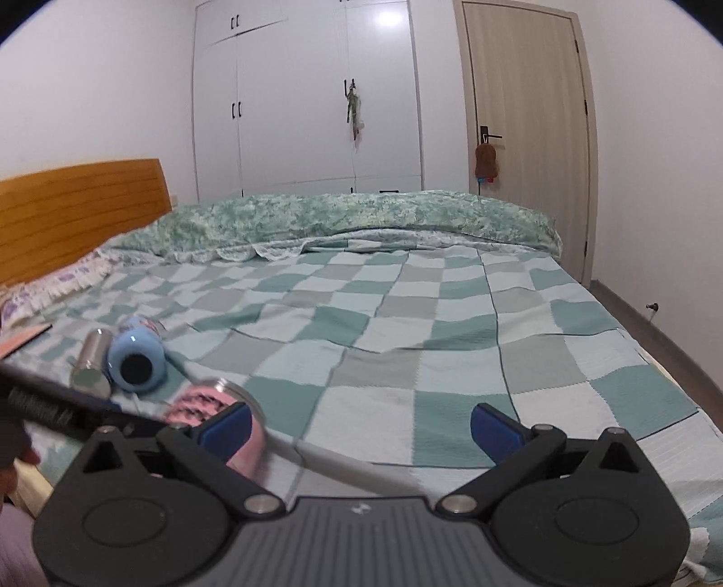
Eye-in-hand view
[INFO] depth order pixel [309, 184] vs pixel [461, 361] - farther: pixel [309, 184]
[INFO] pixel [551, 198] distance from pixel [386, 114] (m): 1.22
[INFO] pixel [232, 206] camera distance (m): 1.27
[INFO] pixel [551, 198] observed depth (m): 1.86
[INFO] viewer distance to pixel [162, 133] (m): 1.82
[INFO] depth reading for pixel [386, 114] (m): 1.86
